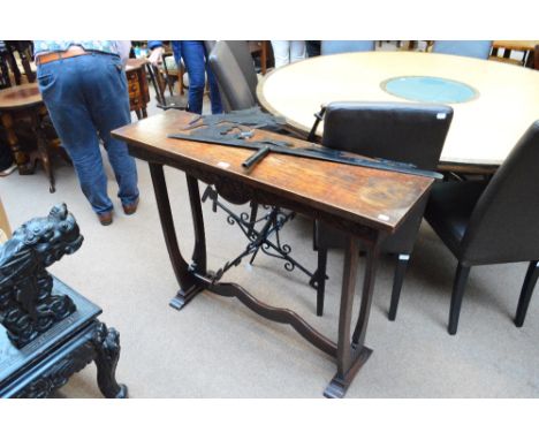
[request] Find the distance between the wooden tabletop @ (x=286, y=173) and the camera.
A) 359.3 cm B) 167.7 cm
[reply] B
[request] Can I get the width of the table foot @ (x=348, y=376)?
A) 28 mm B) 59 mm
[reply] B
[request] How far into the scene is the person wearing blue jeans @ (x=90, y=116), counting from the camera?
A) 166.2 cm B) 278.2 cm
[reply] B
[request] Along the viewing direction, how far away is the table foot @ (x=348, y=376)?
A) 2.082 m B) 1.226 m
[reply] A
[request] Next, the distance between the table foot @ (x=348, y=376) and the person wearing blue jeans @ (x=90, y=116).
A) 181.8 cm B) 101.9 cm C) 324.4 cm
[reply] A
